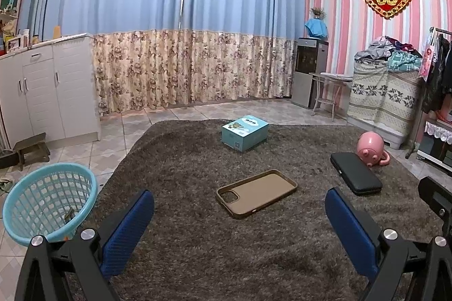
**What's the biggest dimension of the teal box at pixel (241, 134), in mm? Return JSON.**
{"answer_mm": 125}

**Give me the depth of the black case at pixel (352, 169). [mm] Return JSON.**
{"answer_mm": 429}

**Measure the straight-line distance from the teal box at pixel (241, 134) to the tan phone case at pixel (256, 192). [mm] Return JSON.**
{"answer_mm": 167}

